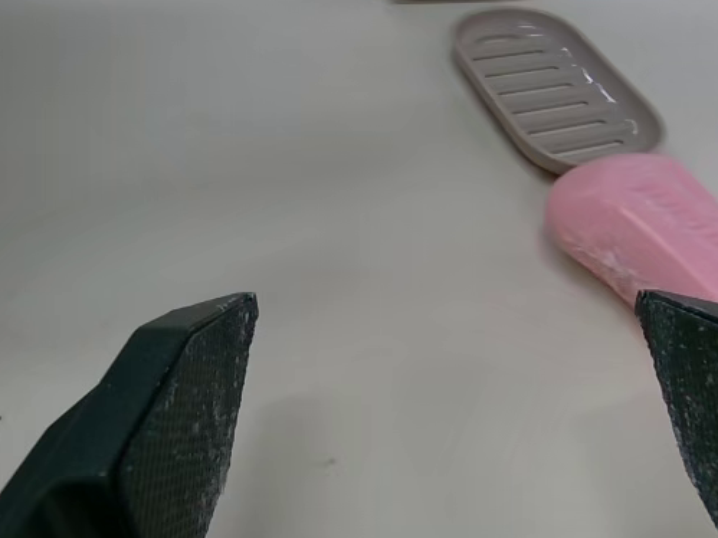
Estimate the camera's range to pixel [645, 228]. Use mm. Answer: about 139 millimetres
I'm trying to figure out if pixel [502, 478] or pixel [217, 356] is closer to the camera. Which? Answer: pixel [217, 356]
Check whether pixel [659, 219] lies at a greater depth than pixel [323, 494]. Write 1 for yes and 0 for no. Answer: 1
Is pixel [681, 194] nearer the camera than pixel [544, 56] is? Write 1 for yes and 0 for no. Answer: 1
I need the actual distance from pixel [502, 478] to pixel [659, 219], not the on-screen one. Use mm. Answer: about 78 millimetres
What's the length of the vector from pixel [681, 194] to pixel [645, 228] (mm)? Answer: about 18 millimetres
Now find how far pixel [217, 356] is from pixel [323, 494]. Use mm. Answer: about 42 millimetres
